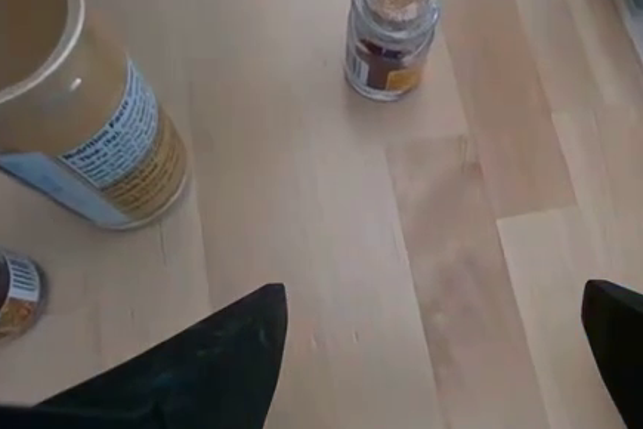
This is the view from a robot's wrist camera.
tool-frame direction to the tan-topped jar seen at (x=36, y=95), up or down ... up
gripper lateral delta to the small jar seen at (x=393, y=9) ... left by 7 mm
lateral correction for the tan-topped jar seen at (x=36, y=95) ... left
